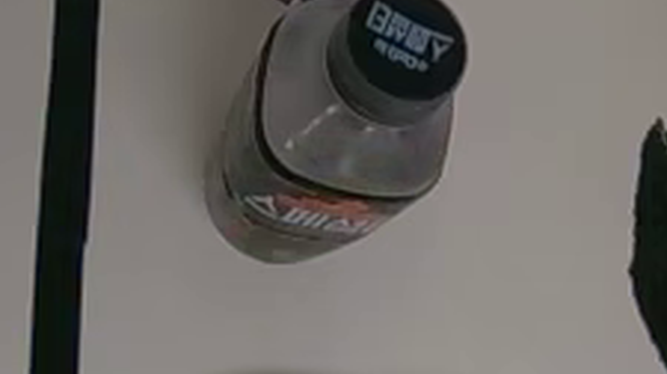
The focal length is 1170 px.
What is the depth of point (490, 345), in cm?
49.5
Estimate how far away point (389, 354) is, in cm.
48.1
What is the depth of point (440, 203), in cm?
51.2
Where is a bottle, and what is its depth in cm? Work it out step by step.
Position in the image: (336, 135)
Edges: (246, 78), (439, 174)
Apparent span = sqrt((439 - 246)^2 + (174 - 78)^2) = 216 px
Physical span ≈ 7.1 cm
Distance from the camera = focal length * physical span / apparent span = 1170 * 7.1 / 216 = 38.5 cm
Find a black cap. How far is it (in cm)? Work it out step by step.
Position in the image: (395, 40)
Edges: (348, 102), (442, 7)
Apparent span = sqrt((442 - 348)^2 + (102 - 7)^2) = 134 px
Physical span ≈ 4.1 cm
Distance from the camera = focal length * physical span / apparent span = 1170 * 4.1 / 134 = 35.8 cm
